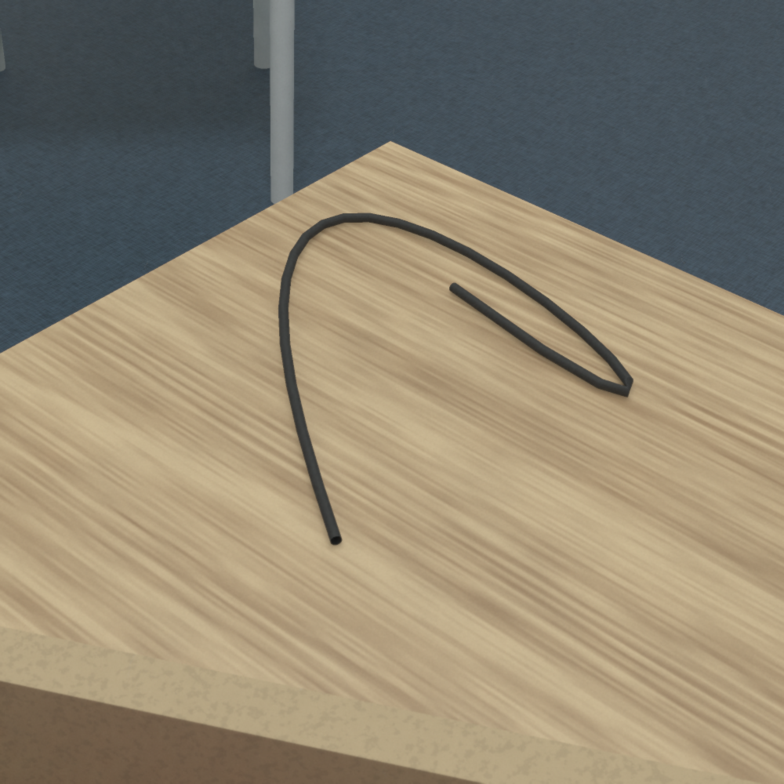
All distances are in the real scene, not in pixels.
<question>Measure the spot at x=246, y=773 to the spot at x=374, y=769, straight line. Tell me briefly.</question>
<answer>~25 millimetres</answer>
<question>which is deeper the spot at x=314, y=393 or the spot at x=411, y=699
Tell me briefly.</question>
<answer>I'd go with the spot at x=314, y=393.</answer>
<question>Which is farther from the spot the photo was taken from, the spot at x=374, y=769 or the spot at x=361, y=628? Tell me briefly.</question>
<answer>I think the spot at x=361, y=628.</answer>
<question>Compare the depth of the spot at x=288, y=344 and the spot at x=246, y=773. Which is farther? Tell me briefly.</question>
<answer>The spot at x=288, y=344, by depth.</answer>
